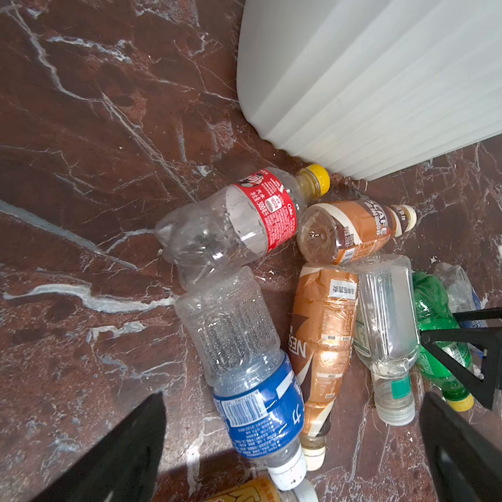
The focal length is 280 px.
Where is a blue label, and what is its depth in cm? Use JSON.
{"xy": [264, 413], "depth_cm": 19.4}
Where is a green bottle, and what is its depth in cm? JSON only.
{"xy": [434, 316], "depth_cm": 30.8}
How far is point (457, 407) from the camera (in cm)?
34.1
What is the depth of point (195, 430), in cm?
22.9
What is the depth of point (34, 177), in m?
0.199
